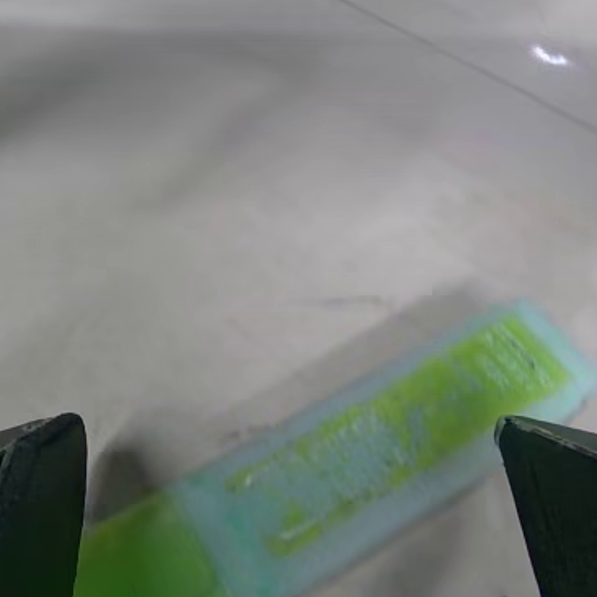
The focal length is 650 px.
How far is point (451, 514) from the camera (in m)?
0.11
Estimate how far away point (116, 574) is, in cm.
9.6
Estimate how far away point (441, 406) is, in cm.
11.1
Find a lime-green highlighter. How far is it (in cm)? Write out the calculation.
Pixel: (188, 568)
Edge pixels: (248, 443), (330, 576)
Size in the image = √((330 - 248)² + (576 - 443)²) = 156 px
True size ≈ 2.5 cm
Depth = focal length × true size / size in the image = 650 × 2.5 / 156 = 10.4 cm
